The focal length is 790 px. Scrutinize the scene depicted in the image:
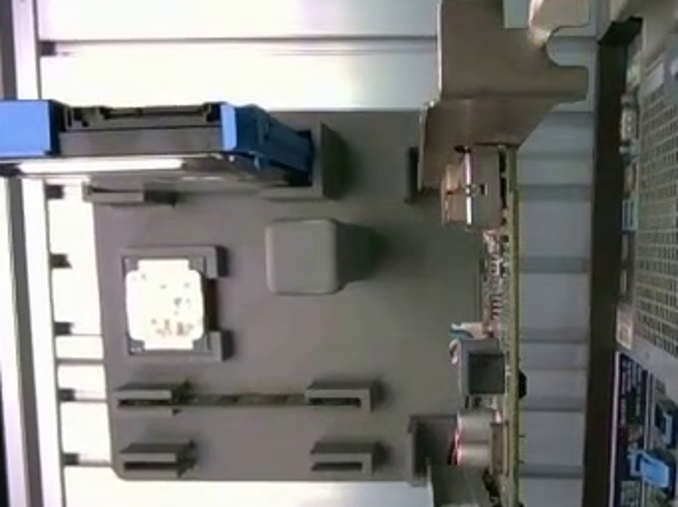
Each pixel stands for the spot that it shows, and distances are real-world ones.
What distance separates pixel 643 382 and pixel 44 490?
36.4 centimetres

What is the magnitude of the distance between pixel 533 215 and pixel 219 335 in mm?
187

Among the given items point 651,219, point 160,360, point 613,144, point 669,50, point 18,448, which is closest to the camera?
point 669,50

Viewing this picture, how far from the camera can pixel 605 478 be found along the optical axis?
0.41 m

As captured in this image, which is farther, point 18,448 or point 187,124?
point 18,448

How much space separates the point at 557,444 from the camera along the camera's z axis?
430 mm

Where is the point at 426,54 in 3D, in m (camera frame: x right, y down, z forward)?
(0.049, -0.108, 0.440)

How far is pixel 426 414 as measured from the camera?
440 mm

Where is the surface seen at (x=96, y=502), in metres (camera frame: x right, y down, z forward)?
(-0.148, 0.153, 0.484)

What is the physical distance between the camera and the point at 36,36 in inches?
18.95

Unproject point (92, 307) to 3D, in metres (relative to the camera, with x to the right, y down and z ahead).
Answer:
(-0.144, 0.033, 0.480)

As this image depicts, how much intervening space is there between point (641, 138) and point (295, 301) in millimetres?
206

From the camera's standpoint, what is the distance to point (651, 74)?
0.35 metres

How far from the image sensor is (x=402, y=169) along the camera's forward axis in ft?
1.45

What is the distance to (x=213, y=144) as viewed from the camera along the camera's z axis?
30.2 cm

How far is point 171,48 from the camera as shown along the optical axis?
0.47 metres

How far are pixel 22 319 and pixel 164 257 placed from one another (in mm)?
104

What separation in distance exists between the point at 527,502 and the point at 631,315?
13.4 cm

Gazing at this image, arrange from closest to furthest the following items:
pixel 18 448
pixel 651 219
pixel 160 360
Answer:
pixel 651 219 < pixel 160 360 < pixel 18 448

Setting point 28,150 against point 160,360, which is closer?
point 28,150

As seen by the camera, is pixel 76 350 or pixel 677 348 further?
pixel 76 350

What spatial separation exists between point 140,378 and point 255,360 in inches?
2.72

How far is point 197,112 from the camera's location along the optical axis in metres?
0.30
